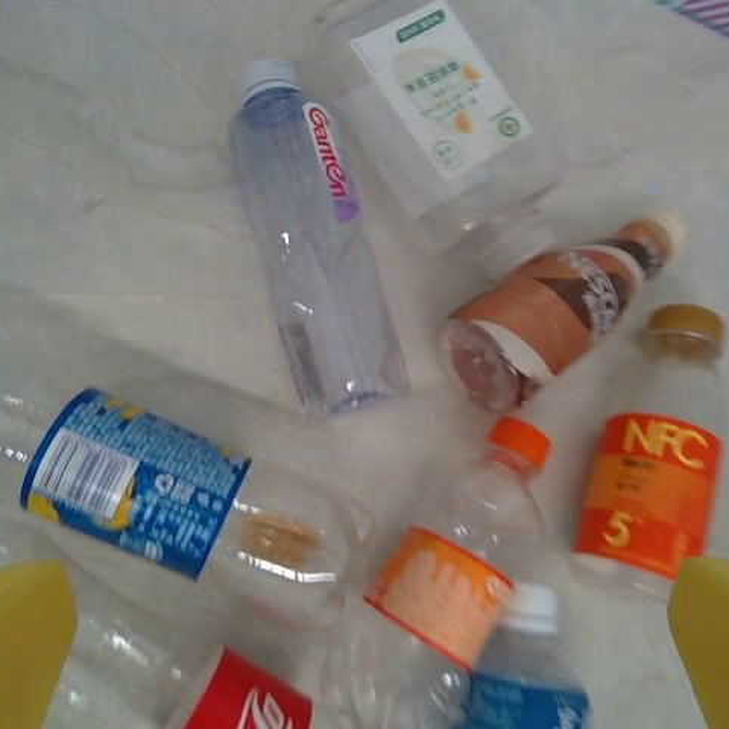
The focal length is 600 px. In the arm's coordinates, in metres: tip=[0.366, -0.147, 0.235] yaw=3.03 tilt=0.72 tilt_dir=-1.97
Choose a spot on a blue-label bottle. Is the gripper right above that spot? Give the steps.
Blue-label bottle: at (138, 482)
Spot straight below the gripper: (274, 539)
Offset right in the picture ≈ -0.054 m
Offset up in the picture ≈ 0.023 m
Picture right, in the arm's axes = (cos(yaw), sin(yaw)) = (cos(3.03), sin(3.03)) = (-0.994, 0.111)
Picture up, in the arm's axes = (-sin(yaw), cos(yaw)) = (-0.111, -0.994)
Move = offset right × picture right + offset up × picture up = -0.054 × (-0.994, 0.111) + 0.023 × (-0.111, -0.994) = (0.051, -0.029) m
Target = tip + move = (0.366, -0.147) + (0.051, -0.029) = (0.417, -0.176) m
Distance to move = √(0.051² + (-0.029)²) = 0.059 m
Lined up (within 0.02 m)? 0.059 ≥ 0.02, so no
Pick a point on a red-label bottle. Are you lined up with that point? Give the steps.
Red-label bottle: at (239, 702)
Spot straight below the gripper: (274, 539)
Offset right in the picture ≈ -0.012 m
Offset up in the picture ≈ -0.062 m
Picture right, in the arm's axes = (cos(yaw), sin(yaw)) = (cos(3.03), sin(3.03)) = (-0.994, 0.111)
Picture up, in the arm's axes = (-sin(yaw), cos(yaw)) = (-0.111, -0.994)
Move = offset right × picture right + offset up × picture up = -0.012 × (-0.994, 0.111) + (-0.062) × (-0.111, -0.994) = (0.019, 0.060) m
Target = tip + move = (0.366, -0.147) + (0.019, 0.060) = (0.385, -0.087) m
Distance to move = √(0.019² + 0.060²) = 0.063 m
Lined up (within 0.02 m)? 0.063 ≥ 0.02, so no
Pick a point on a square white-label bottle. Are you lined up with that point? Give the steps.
Square white-label bottle: at (444, 107)
Spot straight below the gripper: (274, 539)
Offset right in the picture ≈ 0.078 m
Offset up in the picture ≈ 0.209 m
Picture right, in the arm's axes = (cos(yaw), sin(yaw)) = (cos(3.03), sin(3.03)) = (-0.994, 0.111)
Picture up, in the arm's axes = (-sin(yaw), cos(yaw)) = (-0.111, -0.994)
Move = offset right × picture right + offset up × picture up = 0.078 × (-0.994, 0.111) + 0.209 × (-0.111, -0.994) = (-0.101, -0.199) m
Target = tip + move = (0.366, -0.147) + (-0.101, -0.199) = (0.265, -0.346) m
Distance to move = √((-0.101)² + (-0.199)²) = 0.223 m
Lined up (within 0.02 m)? 0.223 ≥ 0.02, so no
